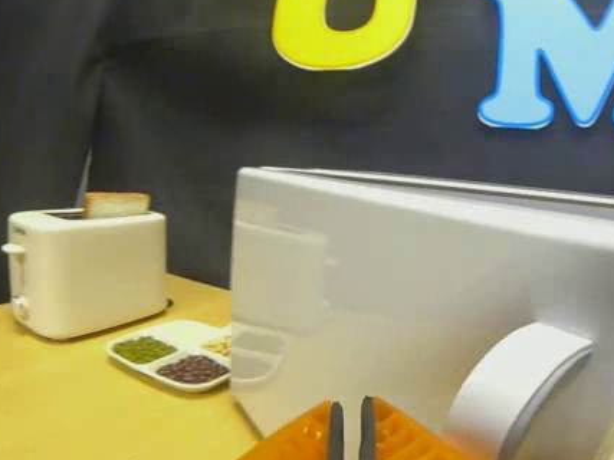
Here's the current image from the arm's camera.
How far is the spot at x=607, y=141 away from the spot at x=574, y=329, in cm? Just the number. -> 51.8
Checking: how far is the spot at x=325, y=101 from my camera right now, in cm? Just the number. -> 71.9
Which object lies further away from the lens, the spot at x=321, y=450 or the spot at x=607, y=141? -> spot at x=607, y=141
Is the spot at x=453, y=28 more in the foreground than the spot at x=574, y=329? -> No.
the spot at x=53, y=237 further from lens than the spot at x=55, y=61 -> No.
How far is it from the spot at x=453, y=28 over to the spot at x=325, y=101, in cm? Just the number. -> 23.9
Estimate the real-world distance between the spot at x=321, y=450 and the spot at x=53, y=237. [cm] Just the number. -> 48.1
